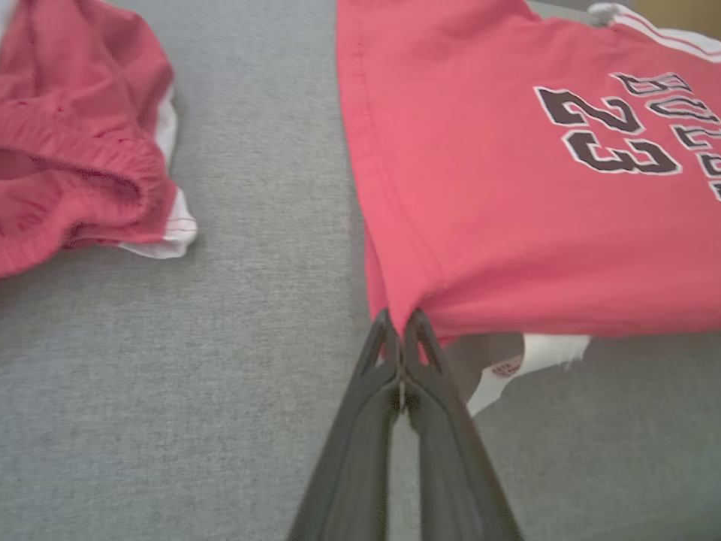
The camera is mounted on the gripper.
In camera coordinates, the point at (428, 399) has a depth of 0.072 meters.
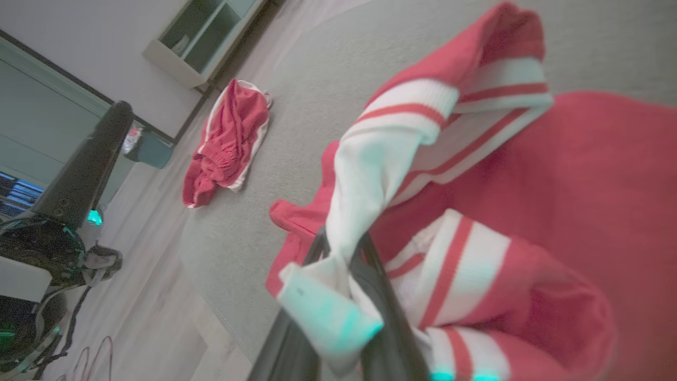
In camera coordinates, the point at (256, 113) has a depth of 0.338 meters.
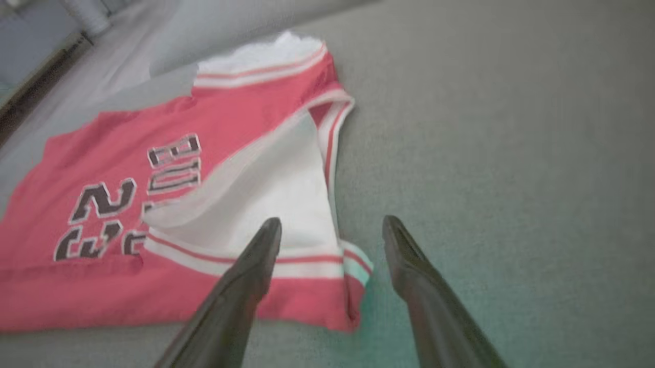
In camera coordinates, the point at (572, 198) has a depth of 0.149 meters.
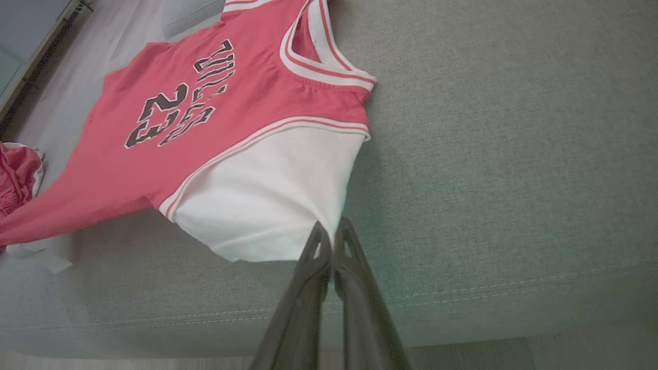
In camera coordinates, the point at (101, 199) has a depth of 0.240 meters.
